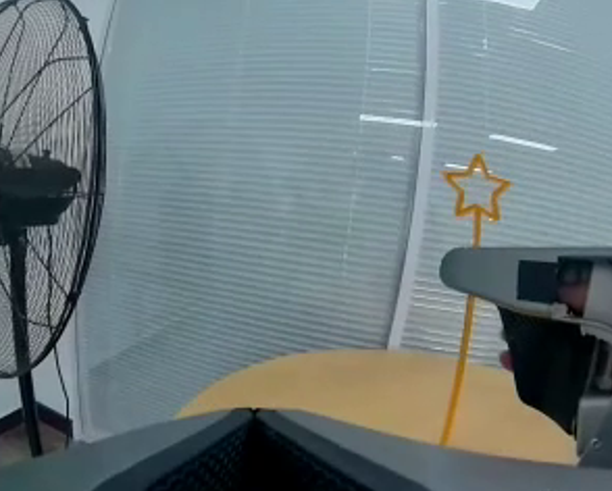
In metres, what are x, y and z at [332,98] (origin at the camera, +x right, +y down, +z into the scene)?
(0.081, -0.421, 0.863)

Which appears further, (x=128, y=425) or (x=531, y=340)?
(x=128, y=425)

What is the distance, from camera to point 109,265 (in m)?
0.97

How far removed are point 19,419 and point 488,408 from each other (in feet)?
5.73

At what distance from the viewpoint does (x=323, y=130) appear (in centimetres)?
87.0

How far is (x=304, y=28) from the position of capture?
858mm

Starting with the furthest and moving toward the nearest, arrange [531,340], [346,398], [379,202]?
[379,202] > [346,398] > [531,340]

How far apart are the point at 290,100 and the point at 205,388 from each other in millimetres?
952

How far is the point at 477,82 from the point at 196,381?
1275 mm

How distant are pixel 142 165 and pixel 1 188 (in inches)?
20.41

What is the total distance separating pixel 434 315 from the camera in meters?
0.86

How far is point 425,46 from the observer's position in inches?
32.25

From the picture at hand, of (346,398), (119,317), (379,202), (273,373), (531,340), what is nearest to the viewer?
(531,340)

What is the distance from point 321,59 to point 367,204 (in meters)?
0.45

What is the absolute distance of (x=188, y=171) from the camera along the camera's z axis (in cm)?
92.0

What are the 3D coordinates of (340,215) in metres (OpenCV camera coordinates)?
(0.096, -0.084, 0.876)

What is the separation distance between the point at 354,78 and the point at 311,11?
0.883 feet

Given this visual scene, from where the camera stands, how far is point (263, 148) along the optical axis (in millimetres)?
891

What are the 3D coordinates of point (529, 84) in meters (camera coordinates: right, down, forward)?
(0.675, -0.476, 0.799)

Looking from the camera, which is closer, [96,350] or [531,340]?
[531,340]

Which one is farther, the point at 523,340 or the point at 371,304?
the point at 371,304

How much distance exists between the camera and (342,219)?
87.7 centimetres

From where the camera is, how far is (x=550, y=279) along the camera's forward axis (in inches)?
5.18
